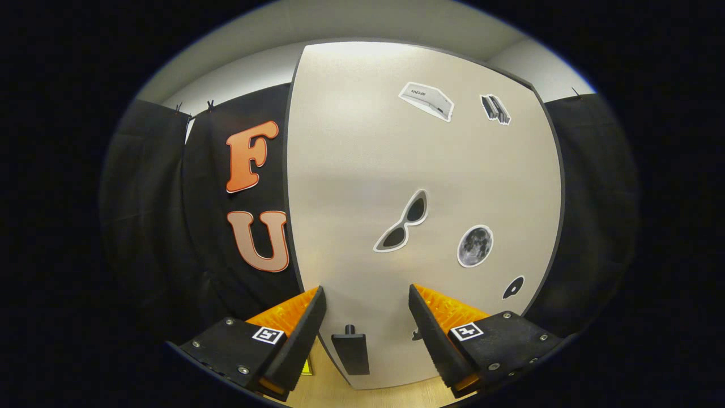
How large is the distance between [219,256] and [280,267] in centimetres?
35.2

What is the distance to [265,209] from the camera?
1.869ft

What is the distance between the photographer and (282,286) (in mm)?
639

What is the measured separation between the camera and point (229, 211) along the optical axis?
0.582 meters

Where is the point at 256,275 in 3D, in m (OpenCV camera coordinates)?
(-0.463, 0.306, 0.636)

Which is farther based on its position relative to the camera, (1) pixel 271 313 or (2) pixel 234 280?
(2) pixel 234 280

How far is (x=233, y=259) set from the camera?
2.054 feet

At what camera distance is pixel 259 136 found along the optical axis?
0.530m

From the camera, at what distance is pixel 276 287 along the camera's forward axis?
0.642 meters

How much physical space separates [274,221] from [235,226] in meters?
0.206

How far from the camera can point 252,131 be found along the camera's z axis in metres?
0.520

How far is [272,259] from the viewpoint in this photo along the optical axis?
0.615 metres

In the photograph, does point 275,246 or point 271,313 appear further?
point 275,246

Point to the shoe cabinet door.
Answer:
(362, 187)

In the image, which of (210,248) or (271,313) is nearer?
(271,313)

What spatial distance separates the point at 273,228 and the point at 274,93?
23.71 inches

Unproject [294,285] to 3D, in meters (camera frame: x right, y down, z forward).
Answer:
(-0.287, 0.335, 0.634)

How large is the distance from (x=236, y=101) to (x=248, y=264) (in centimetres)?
82.6
